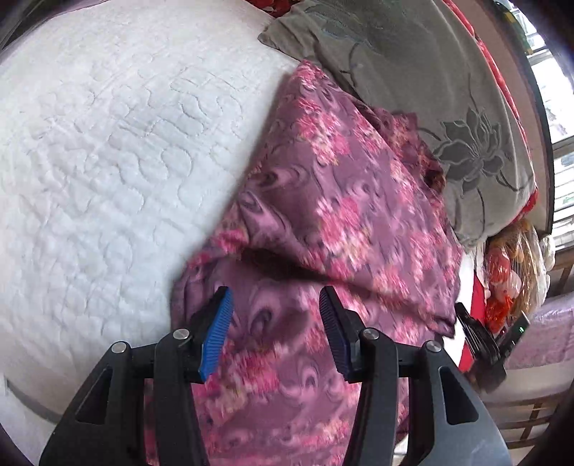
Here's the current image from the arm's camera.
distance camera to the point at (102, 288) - 0.073 m.
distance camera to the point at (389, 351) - 0.062 m.
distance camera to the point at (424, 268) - 0.214 m.
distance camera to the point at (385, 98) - 0.214 m.
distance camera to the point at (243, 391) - 0.093 m.
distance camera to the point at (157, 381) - 0.048 m.
